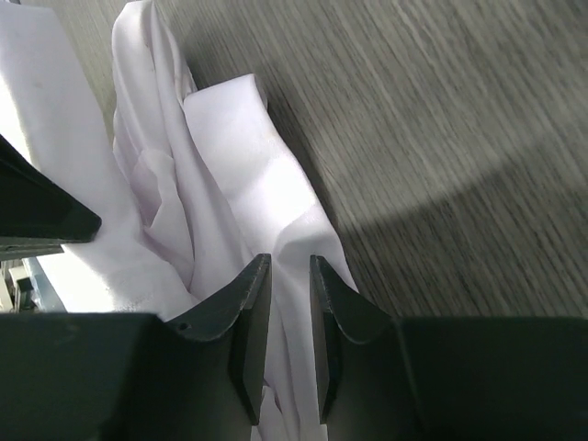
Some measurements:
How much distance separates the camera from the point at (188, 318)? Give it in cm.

around 8.1 centimeters

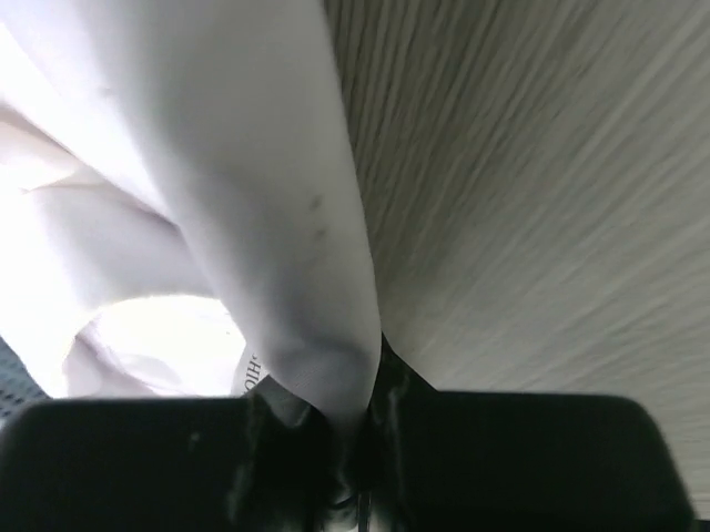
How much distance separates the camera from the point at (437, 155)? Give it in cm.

around 9.1 centimeters

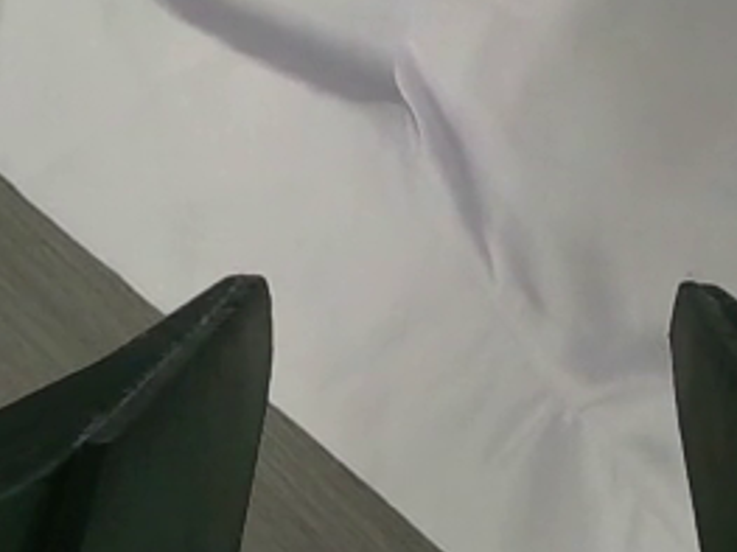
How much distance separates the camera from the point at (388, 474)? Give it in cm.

around 27.0 centimeters

